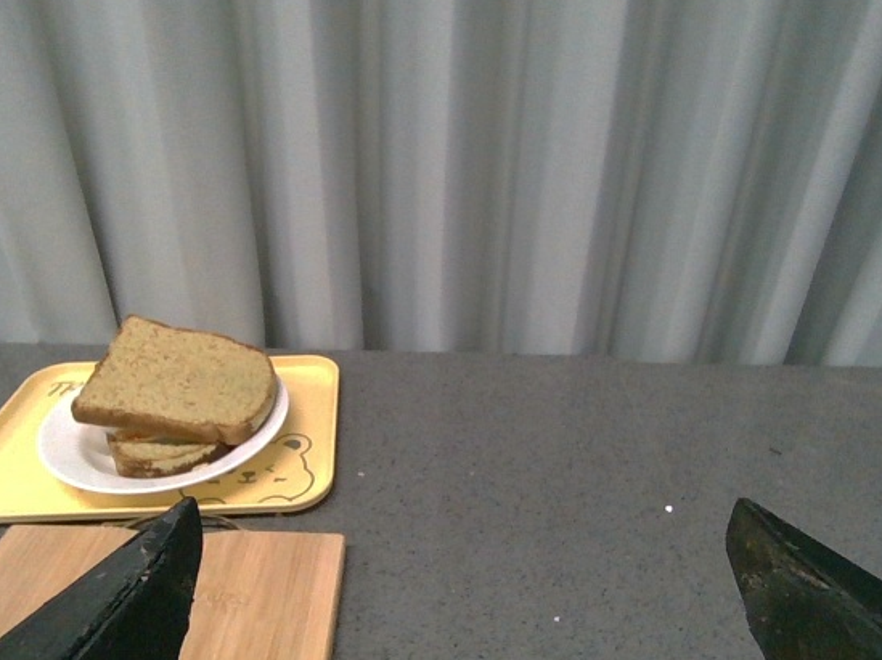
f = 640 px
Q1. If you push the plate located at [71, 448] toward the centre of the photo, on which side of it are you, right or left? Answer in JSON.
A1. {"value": "left"}

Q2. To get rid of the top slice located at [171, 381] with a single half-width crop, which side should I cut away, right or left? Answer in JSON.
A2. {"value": "left"}

